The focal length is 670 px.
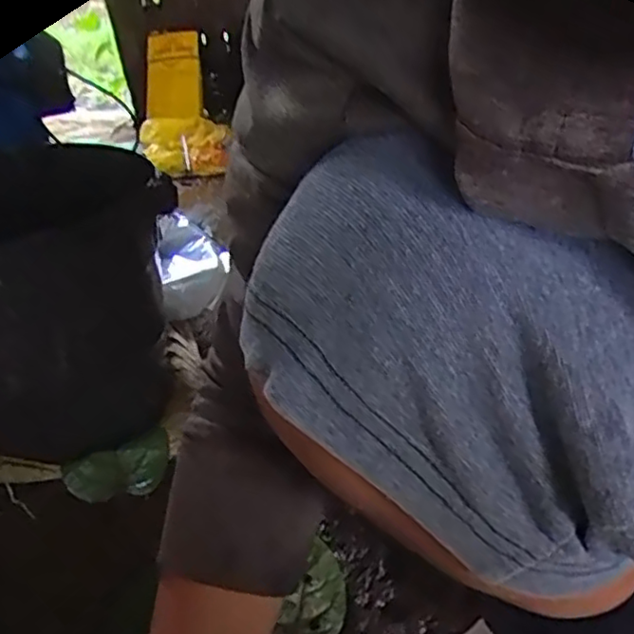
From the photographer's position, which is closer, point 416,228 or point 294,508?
point 416,228

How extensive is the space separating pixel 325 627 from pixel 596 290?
0.448 meters

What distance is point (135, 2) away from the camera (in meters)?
1.518

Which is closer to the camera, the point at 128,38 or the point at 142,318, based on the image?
the point at 142,318

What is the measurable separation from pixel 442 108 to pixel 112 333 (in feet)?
2.298

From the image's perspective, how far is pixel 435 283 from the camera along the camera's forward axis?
0.575ft

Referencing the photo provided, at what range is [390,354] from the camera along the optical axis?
0.182 meters

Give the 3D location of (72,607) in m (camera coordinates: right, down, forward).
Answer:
(-0.205, 0.244, 0.563)

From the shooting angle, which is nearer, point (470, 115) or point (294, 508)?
point (470, 115)

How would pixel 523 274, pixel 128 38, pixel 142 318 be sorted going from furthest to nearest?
pixel 128 38 > pixel 142 318 > pixel 523 274

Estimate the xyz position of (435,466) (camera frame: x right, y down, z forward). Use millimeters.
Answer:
(34, 44, 196)

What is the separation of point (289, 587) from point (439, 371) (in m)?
0.251

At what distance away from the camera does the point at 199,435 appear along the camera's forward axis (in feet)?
1.237

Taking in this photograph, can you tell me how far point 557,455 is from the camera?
0.182m

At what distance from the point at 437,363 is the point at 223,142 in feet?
4.484

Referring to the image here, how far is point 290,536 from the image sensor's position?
37.7 centimetres

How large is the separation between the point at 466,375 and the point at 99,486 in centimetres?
57.4

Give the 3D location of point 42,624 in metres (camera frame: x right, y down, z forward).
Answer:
(-0.224, 0.251, 0.546)

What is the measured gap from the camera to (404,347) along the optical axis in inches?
7.12

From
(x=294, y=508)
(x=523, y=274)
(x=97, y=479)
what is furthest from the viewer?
(x=97, y=479)

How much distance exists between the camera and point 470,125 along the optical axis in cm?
15.5

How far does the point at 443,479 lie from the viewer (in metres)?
0.198

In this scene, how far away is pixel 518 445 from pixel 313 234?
0.082 meters
